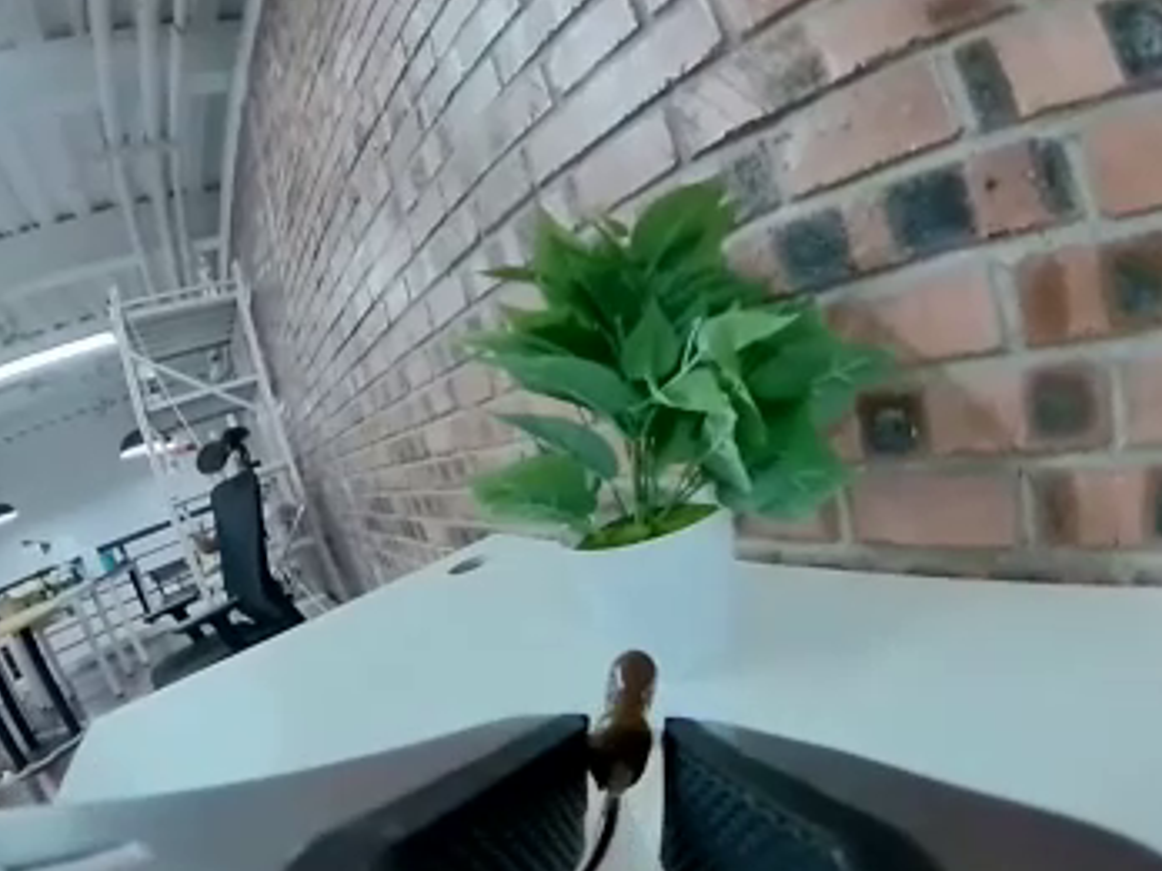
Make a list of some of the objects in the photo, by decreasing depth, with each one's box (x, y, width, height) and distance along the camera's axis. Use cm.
white metal scaffold: [110, 267, 217, 347], 226.6 cm
black office chair: [154, 427, 150, 260], 150.0 cm
green potted plant: [467, 184, 418, 477], 21.5 cm

